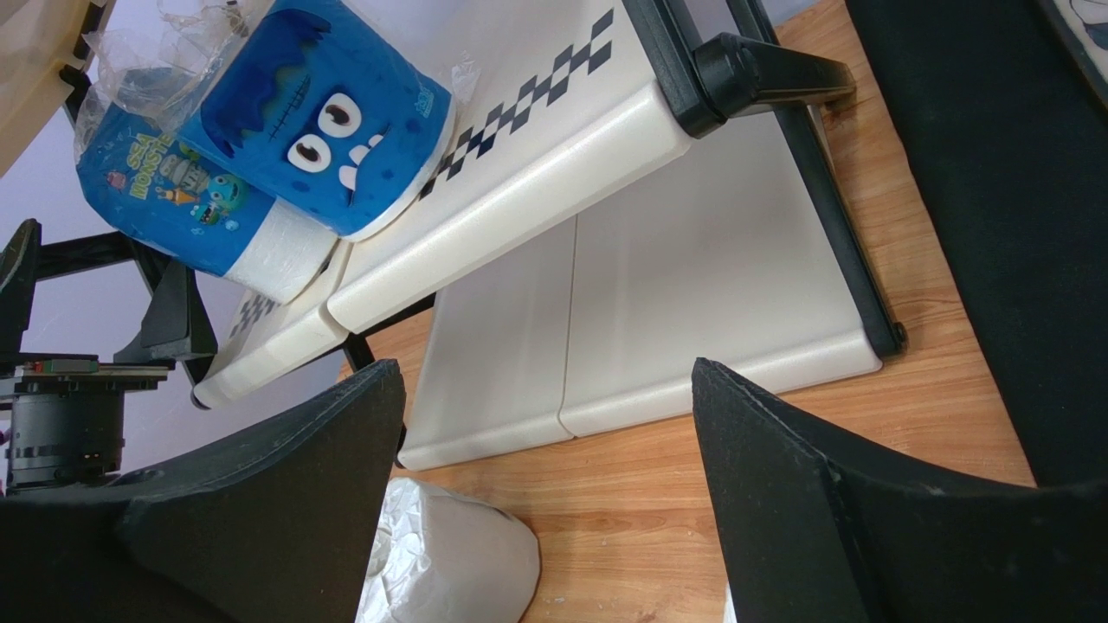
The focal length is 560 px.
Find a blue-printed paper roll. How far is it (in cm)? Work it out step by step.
Pixel: (321, 119)
Opposite edges: (278, 196), (381, 38)
Size in the image = sqrt((381 - 278)**2 + (196 - 38)**2) = 189 px
Physical size ~ 9.5 cm
Distance = focal length * physical size / size in the image = 560 * 9.5 / 189 = 28.1 cm
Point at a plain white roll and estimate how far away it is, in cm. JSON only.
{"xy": [452, 574], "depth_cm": 36.4}
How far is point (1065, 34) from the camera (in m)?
0.307
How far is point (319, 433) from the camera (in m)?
0.098
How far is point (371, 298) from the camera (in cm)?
28.9
